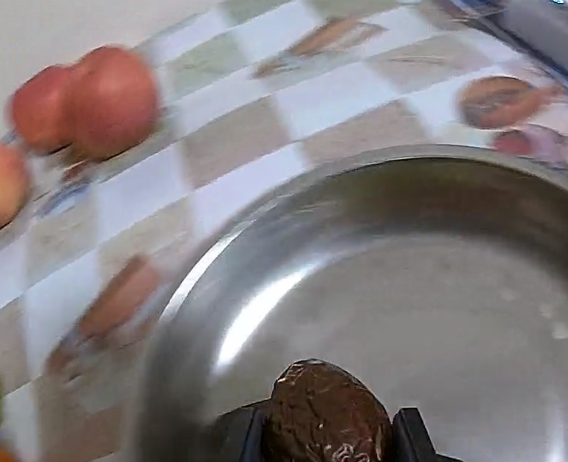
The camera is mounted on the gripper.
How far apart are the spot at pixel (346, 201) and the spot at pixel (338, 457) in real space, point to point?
5.1in

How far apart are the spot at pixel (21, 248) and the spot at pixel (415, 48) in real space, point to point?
12.1in

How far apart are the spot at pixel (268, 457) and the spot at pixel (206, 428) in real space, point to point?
3.4in

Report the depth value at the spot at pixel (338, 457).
3.8in

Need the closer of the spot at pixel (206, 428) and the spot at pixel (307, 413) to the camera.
the spot at pixel (307, 413)

